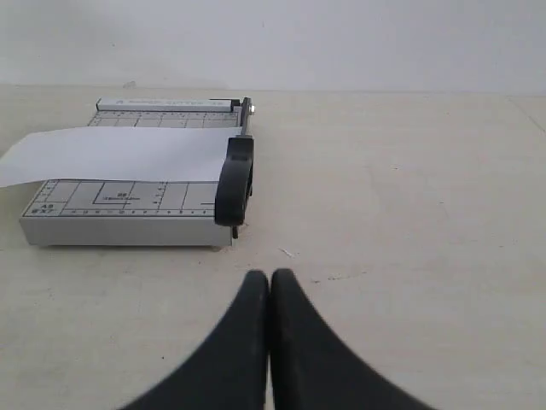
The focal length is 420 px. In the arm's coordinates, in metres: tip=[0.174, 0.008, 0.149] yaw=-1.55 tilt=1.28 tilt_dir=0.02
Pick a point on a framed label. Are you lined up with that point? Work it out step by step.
Framed label: pixel (124, 196)
Going straight down, the gripper lands: below the image
Gap right in the image ≈ -0.129 m
Gap up in the image ≈ 0.224 m
Image right, in the arm's axes = (cos(yaw), sin(yaw)) = (cos(-1.55), sin(-1.55)) = (0.021, -1.000)
Image up, in the arm's axes = (-sin(yaw), cos(yaw)) = (1.000, 0.021)
Move = gap right × image right + gap up × image up = -0.129 × (0.021, -1.000) + 0.224 × (1.000, 0.021) = (0.221, 0.134) m
Target = tip + move = (0.174, 0.008) + (0.221, 0.134) = (0.395, 0.142) m
Length of the move = √(0.221² + 0.134²) = 0.258 m
Lined up (within 0.02 m)? 0.258 ≥ 0.02, so no
